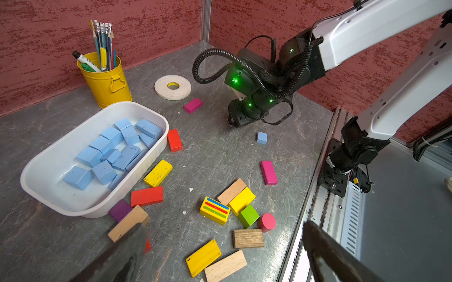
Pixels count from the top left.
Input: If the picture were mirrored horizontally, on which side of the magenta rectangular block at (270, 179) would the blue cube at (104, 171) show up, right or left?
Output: right
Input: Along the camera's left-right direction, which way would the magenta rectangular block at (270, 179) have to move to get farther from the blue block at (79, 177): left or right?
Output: right
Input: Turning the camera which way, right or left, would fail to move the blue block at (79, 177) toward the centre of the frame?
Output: right
